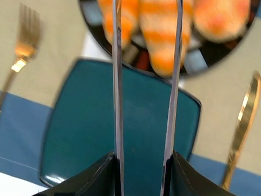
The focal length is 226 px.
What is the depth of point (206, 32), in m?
0.259
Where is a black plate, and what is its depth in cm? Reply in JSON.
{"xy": [222, 51], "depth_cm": 27.7}
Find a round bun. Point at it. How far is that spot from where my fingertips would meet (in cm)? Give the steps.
Where the fingertips would meet: at (143, 157), depth ≈ 14.9 cm
Round bun: at (222, 14), depth ≈ 24.6 cm
Ahead = object depth - fingertip depth = 24.6 - 14.9 = 9.7 cm
Right of the fingertips ≈ 8.2 cm
Down from the fingertips ≈ -14.7 cm
Distance = √(ahead² + right² + down²) = √(9.7² + 8.2² + (-14.7)²) = 19.4 cm
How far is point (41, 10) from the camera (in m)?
0.287
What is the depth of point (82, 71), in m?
0.278
